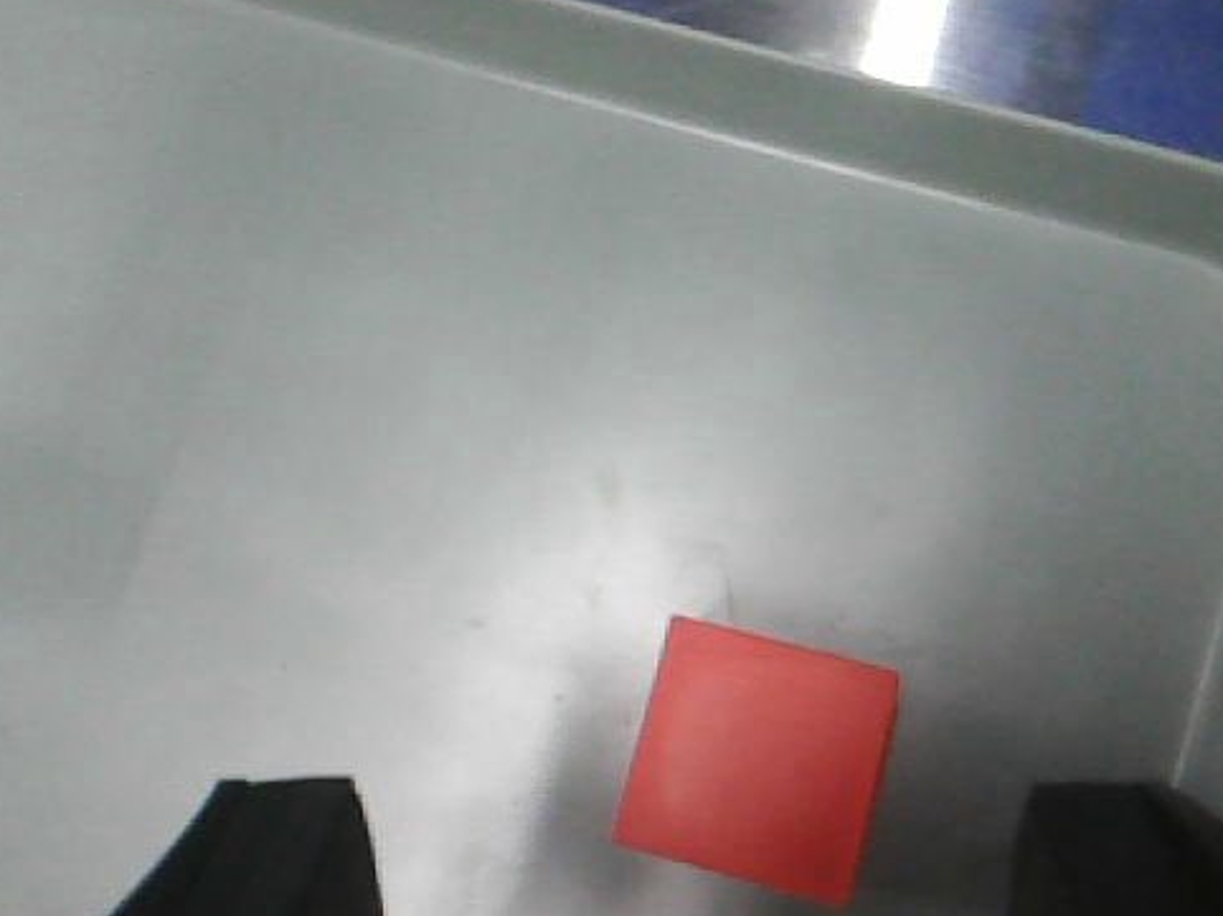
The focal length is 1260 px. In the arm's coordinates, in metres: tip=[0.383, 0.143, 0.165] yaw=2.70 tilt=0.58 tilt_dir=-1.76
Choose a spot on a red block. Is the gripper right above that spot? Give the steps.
Red block: at (754, 780)
Spot straight below the gripper: (733, 828)
Offset right in the image ≈ 0.003 m
Offset up in the image ≈ 0.007 m
Image right, in the arm's axes = (cos(yaw), sin(yaw)) = (cos(2.70), sin(2.70)) = (-0.904, 0.427)
Image up, in the arm's axes = (-sin(yaw), cos(yaw)) = (-0.427, -0.904)
Move = offset right * image right + offset up * image up = 0.003 * (-0.904, 0.427) + 0.007 * (-0.427, -0.904) = (-0.006, -0.005) m
New position = tip + move = (0.383, 0.143) + (-0.006, -0.005) = (0.377, 0.138) m
Length of the move = sqrt((-0.006)^2 + (-0.005)^2) = 0.008 m
Lined up (within 0.02 m)? 0.008 < 0.02, so yes
